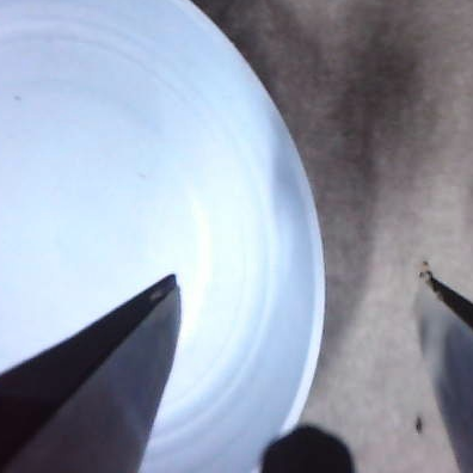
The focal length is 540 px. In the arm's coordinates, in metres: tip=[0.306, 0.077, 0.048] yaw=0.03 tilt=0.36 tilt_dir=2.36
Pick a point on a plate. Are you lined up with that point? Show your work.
Plate: pixel (102, 149)
Spot straight below the gripper: (311, 272)
Offset right in the image ~ -0.077 m
Offset up in the image ~ 0.031 m
Image right, in the arm's axes = (cos(yaw), sin(yaw)) = (cos(0.03), sin(0.03)) = (1.000, 0.030)
Image up, in the arm's axes = (-sin(yaw), cos(yaw)) = (-0.030, 1.000)
Move = offset right * image right + offset up * image up = -0.077 * (1.000, 0.030) + 0.031 * (-0.030, 1.000) = (-0.078, 0.029) m
Target = tip + move = (0.306, 0.077) + (-0.078, 0.029) = (0.228, 0.106) m
Length of the move = sqrt((-0.078)**2 + 0.029**2) = 0.083 m
Lined up (within 0.02 m)? 0.083 >= 0.02, so no
